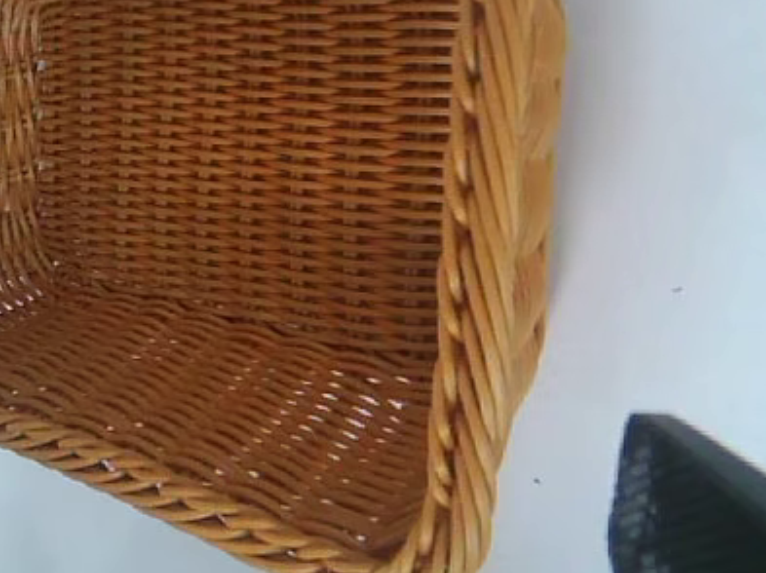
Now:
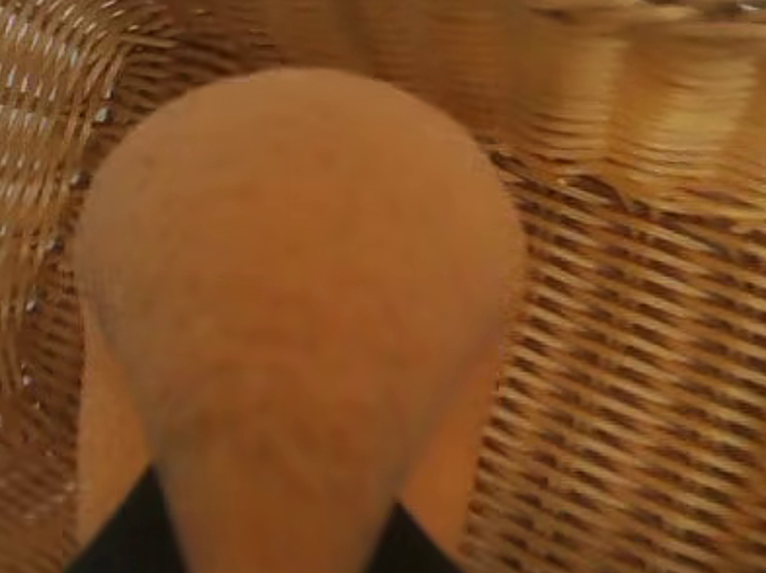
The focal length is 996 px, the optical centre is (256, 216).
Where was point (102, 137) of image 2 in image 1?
[41, 81]
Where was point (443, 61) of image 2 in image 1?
out of view
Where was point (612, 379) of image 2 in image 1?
[363, 117]
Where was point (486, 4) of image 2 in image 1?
out of view
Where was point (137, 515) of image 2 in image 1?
on the gripper
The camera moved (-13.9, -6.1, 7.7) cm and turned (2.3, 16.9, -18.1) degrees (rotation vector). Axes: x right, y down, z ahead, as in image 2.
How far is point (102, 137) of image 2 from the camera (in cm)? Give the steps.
In image 1: (41, 81)
Lens distortion: small
With the camera's turn undone = (41, 81) rotated by (-2.3, -16.9, 18.1) degrees = (-235, -7)
Disparity in x = -235 − 102 = -337 px
Pixels from centre = -235 − 256 = -491 px
Depth = (focal length × move right − pixels from centre × move ahead) ÷ disparity = (996 × (-13.9) − (-491) × 7.7) ÷ (-337) = (-13844.4 − (-3780.7)) ÷ (-337) = -10063.7 ÷ (-337) = 29.9 cm
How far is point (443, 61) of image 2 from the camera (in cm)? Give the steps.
In image 1: out of view, so can't triangulate
Depth ≈ 23.2 cm
